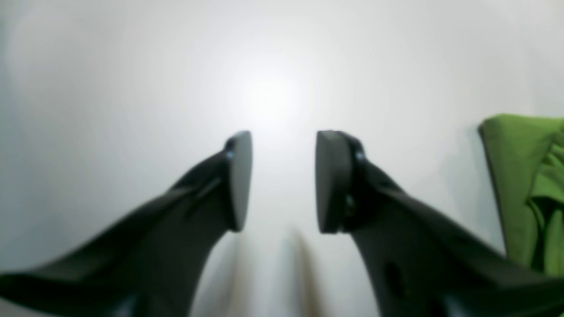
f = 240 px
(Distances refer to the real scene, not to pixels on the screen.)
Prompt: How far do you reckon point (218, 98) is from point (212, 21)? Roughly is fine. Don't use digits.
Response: three inches

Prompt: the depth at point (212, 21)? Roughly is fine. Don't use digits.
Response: nine inches

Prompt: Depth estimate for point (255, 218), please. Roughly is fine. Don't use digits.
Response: seven inches

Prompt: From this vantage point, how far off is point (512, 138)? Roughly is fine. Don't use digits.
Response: seven inches

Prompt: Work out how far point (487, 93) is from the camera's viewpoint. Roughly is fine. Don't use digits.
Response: eight inches

